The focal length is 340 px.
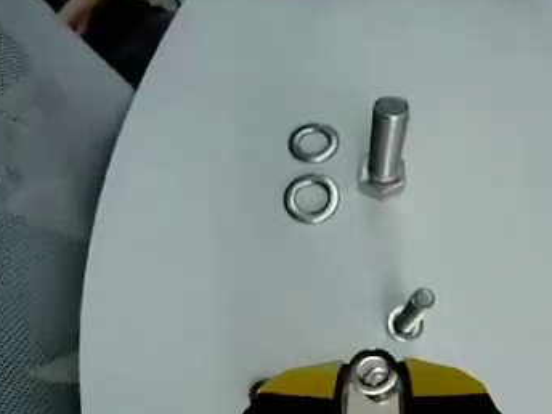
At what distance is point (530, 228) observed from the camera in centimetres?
17.6

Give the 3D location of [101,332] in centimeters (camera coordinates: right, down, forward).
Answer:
(-12.5, 8.3, 20.1)

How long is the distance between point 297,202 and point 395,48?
0.631 ft

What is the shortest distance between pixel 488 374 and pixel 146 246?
0.230m

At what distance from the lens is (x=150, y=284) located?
212 mm

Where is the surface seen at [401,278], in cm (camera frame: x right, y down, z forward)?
(7.1, 4.1, 18.0)

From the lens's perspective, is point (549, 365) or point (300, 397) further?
point (549, 365)

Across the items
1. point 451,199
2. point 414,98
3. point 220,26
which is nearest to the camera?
point 451,199

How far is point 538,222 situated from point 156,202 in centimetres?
27.2

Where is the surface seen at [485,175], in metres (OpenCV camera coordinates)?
(0.144, -0.023, 0.202)

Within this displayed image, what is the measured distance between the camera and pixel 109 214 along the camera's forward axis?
24.9 centimetres

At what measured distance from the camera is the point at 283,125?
257 millimetres

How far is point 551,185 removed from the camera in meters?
0.186

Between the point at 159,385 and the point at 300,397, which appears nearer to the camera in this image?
the point at 300,397

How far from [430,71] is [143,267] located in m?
0.284

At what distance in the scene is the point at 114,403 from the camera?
0.575 feet

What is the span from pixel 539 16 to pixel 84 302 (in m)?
0.603

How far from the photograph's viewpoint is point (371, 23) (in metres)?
0.318

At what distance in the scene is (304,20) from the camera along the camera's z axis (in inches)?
13.39

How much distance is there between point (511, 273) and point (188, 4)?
51.5 cm

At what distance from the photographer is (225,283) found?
20.2cm

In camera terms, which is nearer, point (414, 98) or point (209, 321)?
point (209, 321)

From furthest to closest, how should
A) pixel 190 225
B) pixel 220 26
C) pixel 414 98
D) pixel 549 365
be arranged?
pixel 220 26
pixel 414 98
pixel 190 225
pixel 549 365
